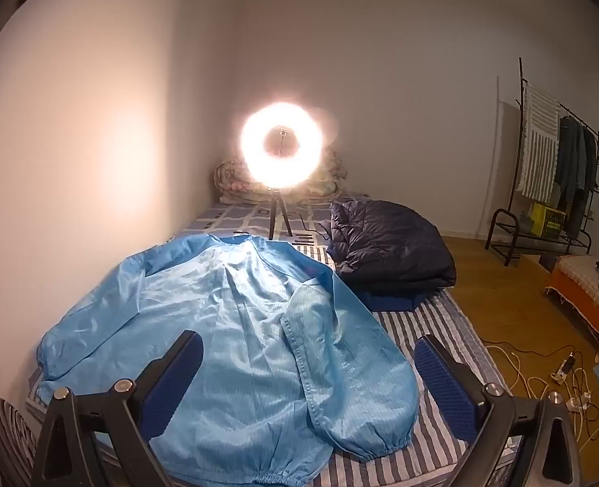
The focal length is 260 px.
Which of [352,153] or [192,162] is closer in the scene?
[192,162]

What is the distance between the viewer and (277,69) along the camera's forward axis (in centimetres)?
131.7

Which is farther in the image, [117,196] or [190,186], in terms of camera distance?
[190,186]

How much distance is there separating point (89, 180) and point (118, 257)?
0.255m

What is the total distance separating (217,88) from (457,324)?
4.847 feet

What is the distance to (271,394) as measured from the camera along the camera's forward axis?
0.324 meters

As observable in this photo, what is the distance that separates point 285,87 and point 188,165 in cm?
80.3

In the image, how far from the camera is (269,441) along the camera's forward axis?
0.241 m

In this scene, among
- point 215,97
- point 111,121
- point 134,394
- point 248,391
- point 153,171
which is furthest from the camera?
point 215,97

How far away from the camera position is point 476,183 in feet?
5.063

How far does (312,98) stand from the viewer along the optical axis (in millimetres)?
1397

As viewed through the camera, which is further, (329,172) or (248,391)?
(329,172)

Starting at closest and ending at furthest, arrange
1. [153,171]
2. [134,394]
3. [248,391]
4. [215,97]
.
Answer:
1. [134,394]
2. [248,391]
3. [153,171]
4. [215,97]

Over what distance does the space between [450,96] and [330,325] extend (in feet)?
5.699

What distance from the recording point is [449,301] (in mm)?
574

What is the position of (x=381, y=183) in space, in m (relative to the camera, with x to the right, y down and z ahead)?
(0.536, -0.395, 1.597)

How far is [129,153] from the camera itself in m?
0.644

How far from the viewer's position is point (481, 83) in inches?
48.48

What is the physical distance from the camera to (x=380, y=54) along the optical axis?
124.9 centimetres

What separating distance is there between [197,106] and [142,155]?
461mm

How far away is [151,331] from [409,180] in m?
1.653

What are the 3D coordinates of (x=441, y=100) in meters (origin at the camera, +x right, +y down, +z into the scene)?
(0.940, -0.968, 1.332)

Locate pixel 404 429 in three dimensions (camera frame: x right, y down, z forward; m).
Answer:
(0.134, 0.235, 0.243)
